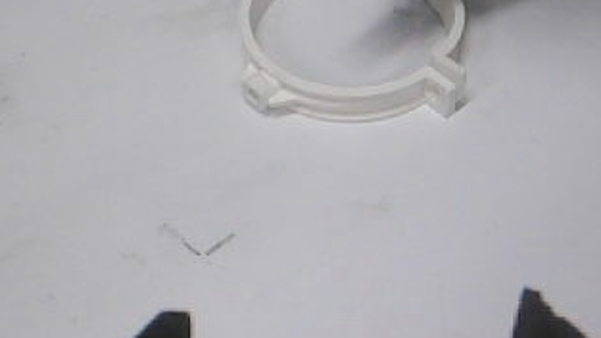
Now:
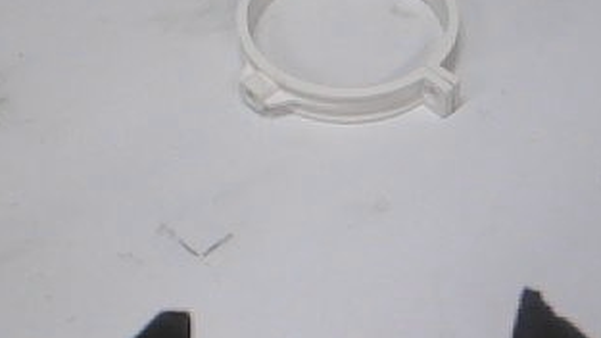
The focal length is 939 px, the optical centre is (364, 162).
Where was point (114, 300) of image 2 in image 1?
[116, 300]
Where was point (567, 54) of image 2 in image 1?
[569, 54]
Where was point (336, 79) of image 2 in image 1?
[339, 79]
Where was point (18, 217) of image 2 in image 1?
[20, 217]
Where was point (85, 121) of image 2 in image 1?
[87, 121]
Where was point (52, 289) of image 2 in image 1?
[54, 288]
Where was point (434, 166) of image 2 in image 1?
[437, 165]
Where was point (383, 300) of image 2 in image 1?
[385, 300]
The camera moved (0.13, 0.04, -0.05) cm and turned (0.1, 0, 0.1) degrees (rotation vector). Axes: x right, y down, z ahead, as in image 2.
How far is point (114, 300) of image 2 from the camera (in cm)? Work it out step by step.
Same point in image 1: (116, 300)
Lens distortion: small
With the camera's turn undone = (116, 300) rotated by (-0.1, 0, -0.1) degrees = (116, 302)
Shift in x = 116 - 114 = 2 px, too small to triangulate
Depth ≈ 41.7 cm
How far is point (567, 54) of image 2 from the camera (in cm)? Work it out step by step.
Same point in image 1: (569, 54)
Lens distortion: small
With the camera's turn undone = (569, 54) rotated by (-0.1, 0, -0.1) degrees = (569, 55)
Shift in x = 569 - 567 = 2 px, too small to triangulate
Depth ≈ 51.4 cm
